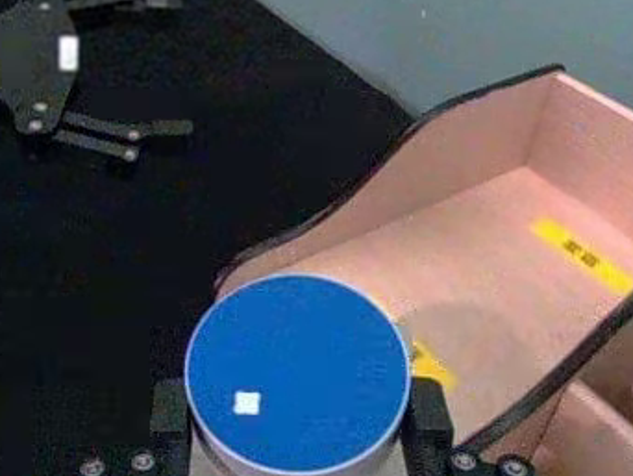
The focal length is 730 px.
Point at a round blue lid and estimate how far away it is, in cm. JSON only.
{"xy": [295, 362], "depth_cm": 14.9}
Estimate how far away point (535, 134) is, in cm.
36.0
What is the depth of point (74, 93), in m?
0.33
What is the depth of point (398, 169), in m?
0.31
